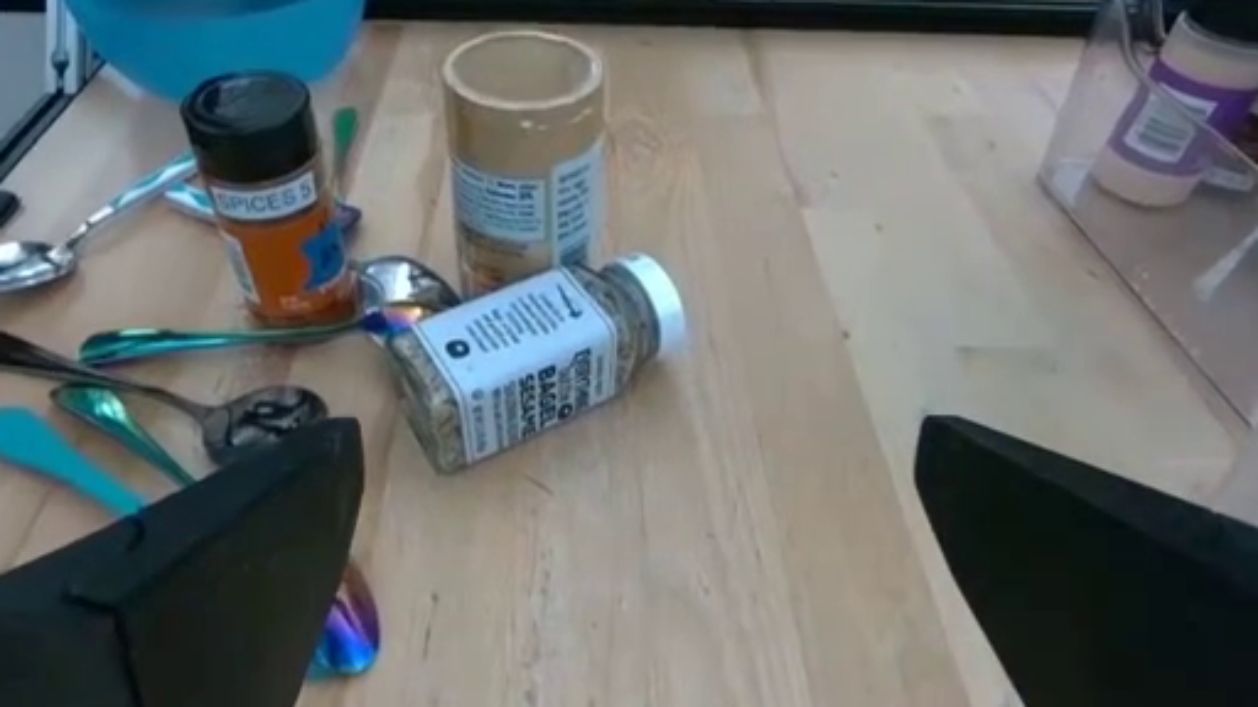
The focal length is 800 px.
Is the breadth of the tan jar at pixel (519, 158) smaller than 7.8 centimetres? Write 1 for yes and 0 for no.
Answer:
1
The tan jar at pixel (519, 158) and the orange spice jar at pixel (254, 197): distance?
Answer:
9.5 centimetres.
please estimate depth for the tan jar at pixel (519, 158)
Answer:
27.5 centimetres.
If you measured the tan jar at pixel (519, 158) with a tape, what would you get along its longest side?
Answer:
9.0 centimetres.
